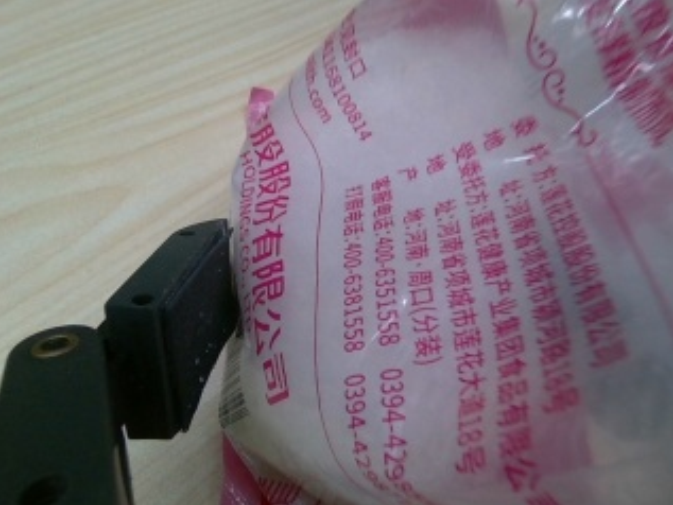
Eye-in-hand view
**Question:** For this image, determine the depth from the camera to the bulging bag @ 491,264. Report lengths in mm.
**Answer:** 68

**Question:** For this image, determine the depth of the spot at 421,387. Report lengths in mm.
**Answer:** 66

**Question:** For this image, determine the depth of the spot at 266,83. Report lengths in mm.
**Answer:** 188

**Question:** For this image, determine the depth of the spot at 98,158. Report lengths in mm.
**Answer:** 158

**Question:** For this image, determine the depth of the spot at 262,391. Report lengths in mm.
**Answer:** 79

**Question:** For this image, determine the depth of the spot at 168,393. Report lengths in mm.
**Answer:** 68

